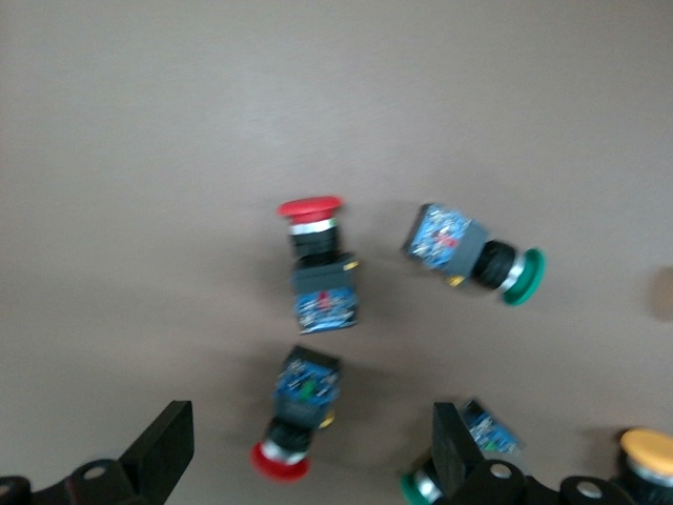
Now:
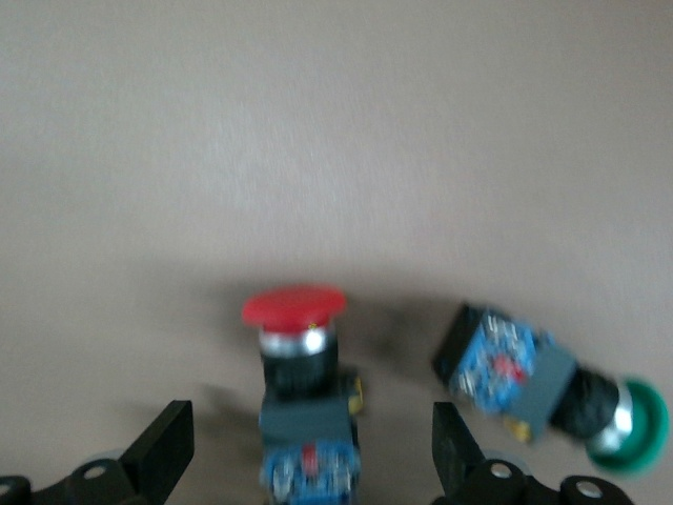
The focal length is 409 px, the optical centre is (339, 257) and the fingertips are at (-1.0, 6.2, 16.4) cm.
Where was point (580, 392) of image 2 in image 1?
[490, 253]
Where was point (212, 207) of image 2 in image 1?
[251, 147]
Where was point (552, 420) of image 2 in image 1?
[473, 271]
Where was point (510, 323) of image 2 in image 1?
[449, 213]
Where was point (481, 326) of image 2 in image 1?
[429, 214]
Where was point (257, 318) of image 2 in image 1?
[286, 213]
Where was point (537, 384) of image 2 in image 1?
[464, 249]
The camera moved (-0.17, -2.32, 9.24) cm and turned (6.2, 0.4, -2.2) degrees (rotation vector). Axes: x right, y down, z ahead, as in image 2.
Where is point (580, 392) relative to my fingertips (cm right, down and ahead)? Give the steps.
Match in image 1: (490, 253)
Lens distortion: small
With the camera's turn undone = (490, 253) rotated by (-6.2, -0.4, 2.2) degrees = (487, 303)
Shift in x = 487 - 580 = -93 px
Pixels from centre = 487 - 339 = 148 px
Depth = (focal length * move right - pixels from centre * move ahead) / shift = (409 * (-0.17) - 148 * 9.24) / (-93) = (-69.53 - 1367.52) / (-93) = -1437.05 / (-93) = 15.5 cm
Right of the camera ~ 9.3 cm
Down from the camera ~ 5.2 cm
From the fingertips = (right, down, depth) - fingertips = (9.3, 5.2, 15.5) - (-1.0, 6.2, 16.4) = (10.3, -1.0, -0.9) cm
Between the fingers? no
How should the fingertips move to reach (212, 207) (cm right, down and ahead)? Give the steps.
Match in image 1: (251, 147)
Lens distortion: small
With the camera's turn undone = (251, 147) rotated by (-6.2, -0.4, 2.2) degrees = (253, 190)
Shift in x = 253 - 212 = 41 px
Pixels from centre = 253 - 339 = -86 px
Depth = (focal length * move right - pixels from centre * move ahead) / shift = (409 * (-0.17) - (-86) * 9.24) / 41 = (-69.53 - (-794.64)) / 41 = 725.11 / 41 = 17.7 cm
Right of the camera = (x - centre x) * depth / focal length = (212 - 339) * 17.7 / 409 = -5.5 cm
Down from the camera = (y - centre y) * depth / focal length = (207 - 257) * 17.7 / 409 = -2.2 cm
From the fingertips = (right, down, depth) - fingertips = (-5.5, -2.2, 17.7) - (-1.0, 6.2, 16.4) = (-4.5, -8.4, 1.3) cm
Between the fingers? no
